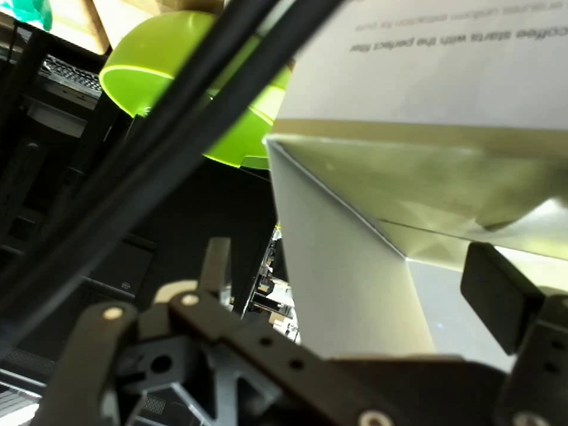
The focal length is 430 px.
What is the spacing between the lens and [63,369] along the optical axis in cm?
8.8

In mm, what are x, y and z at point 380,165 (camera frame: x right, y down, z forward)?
(30, -14, 134)

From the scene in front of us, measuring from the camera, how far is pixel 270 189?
54.96 inches

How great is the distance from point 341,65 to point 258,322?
84mm

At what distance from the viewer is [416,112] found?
0.116 m

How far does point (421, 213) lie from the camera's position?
16.2cm

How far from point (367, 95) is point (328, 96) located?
1.4 cm

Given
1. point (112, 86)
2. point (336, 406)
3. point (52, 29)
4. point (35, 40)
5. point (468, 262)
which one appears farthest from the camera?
point (35, 40)

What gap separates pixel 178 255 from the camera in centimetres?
132.9

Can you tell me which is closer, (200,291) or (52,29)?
(200,291)

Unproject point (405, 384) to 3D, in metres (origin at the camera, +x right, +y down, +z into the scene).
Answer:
(0.025, 0.035, 0.090)

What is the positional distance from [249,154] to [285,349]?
388 mm

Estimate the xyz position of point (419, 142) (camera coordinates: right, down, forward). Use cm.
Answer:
(3.5, -1.8, 11.3)

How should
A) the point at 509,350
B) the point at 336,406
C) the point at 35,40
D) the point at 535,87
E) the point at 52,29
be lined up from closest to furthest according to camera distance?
the point at 336,406 < the point at 535,87 < the point at 509,350 < the point at 52,29 < the point at 35,40

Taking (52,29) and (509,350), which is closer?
(509,350)

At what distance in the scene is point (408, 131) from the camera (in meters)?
0.115

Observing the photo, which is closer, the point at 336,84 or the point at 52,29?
the point at 336,84

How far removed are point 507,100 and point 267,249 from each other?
50.89 inches

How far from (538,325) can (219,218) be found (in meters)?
1.282

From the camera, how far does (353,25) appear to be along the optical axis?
0.453 ft

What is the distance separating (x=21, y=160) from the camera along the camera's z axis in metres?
1.323

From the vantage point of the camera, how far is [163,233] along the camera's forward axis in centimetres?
133.7

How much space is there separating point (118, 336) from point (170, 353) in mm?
19
